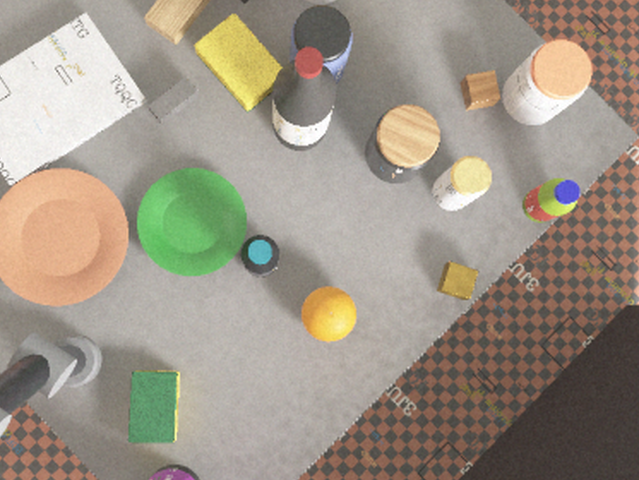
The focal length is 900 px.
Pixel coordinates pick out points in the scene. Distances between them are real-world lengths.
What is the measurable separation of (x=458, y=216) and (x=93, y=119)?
1.710 feet

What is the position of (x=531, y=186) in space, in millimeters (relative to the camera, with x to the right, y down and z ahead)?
(301, -77, 1273)

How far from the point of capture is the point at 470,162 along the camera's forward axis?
1135 mm

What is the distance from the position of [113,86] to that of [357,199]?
14.54 inches

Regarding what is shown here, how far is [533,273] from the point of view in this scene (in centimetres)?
192.3

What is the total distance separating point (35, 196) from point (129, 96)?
7.29 inches

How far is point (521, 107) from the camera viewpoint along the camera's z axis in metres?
1.223

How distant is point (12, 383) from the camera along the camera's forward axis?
3.089ft

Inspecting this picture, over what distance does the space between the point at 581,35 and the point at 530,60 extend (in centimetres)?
90.9

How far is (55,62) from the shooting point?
123.7 centimetres

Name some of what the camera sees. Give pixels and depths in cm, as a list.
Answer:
- cube (458, 280): 121.3 cm
- plate (192, 222): 123.8 cm
- can (461, 182): 113.1 cm

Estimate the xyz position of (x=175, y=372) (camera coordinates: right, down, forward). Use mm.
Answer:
(-188, 173, 1188)

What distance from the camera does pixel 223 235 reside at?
1.236m

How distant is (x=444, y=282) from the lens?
121.2 centimetres

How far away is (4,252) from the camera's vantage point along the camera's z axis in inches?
47.72
